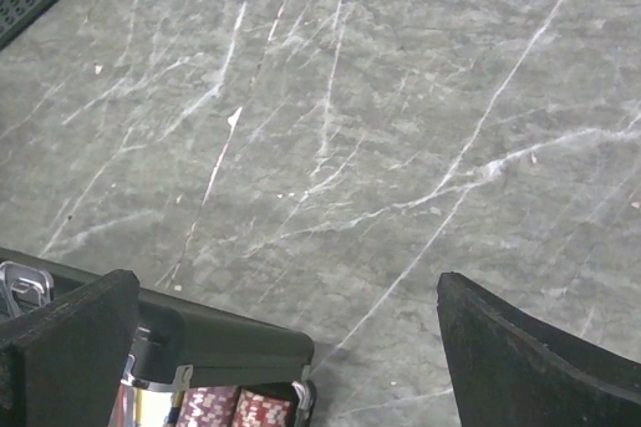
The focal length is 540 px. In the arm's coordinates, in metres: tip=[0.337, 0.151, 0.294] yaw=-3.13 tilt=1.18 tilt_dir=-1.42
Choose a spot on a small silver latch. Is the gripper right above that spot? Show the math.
Small silver latch: pixel (25, 284)
Spot straight below the gripper: (412, 339)
Error right in the image ≈ -0.112 m
Error up in the image ≈ 0.007 m
Image right, in the arm's axes = (cos(yaw), sin(yaw)) = (cos(-3.13), sin(-3.13)) = (-1.000, -0.012)
Image up, in the arm's axes = (-sin(yaw), cos(yaw)) = (0.012, -1.000)
Move = error right × image right + error up × image up = -0.112 × (-1.000, -0.012) + 0.007 × (0.012, -1.000) = (0.112, -0.006) m
New position = tip + move = (0.337, 0.151) + (0.112, -0.006) = (0.449, 0.145) m
Length of the move = √(0.112² + (-0.006)²) = 0.112 m
Lined up (within 0.02 m)? 0.112 ≥ 0.02, so no
